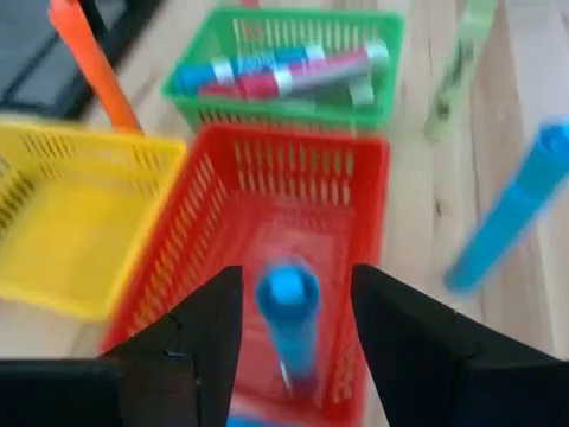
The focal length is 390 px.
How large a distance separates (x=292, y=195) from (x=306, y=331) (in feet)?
0.513

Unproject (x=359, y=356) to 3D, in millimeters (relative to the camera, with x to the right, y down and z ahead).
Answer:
(30, 58, 157)

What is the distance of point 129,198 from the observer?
275 millimetres

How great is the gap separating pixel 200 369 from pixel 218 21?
311 mm

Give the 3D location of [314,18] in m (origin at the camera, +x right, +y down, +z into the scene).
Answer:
(0.023, -0.150, 0.298)

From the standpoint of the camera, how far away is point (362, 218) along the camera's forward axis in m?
0.223

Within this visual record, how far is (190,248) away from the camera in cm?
22.5

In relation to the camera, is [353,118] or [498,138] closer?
[353,118]

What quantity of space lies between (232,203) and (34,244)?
0.466 feet

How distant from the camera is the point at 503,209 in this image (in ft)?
0.537

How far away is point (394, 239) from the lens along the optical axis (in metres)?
0.248

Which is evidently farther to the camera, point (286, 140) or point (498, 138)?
point (498, 138)

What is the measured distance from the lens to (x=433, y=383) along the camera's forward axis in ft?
0.219

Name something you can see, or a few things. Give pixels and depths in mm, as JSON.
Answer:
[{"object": "red bin", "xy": [281, 195], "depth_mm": 265}, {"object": "upright blue marker", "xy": [288, 320], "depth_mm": 104}]

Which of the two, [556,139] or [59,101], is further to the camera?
[59,101]

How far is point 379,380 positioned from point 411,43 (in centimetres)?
34.3

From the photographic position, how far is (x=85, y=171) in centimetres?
27.0

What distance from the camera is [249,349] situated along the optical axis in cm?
21.3
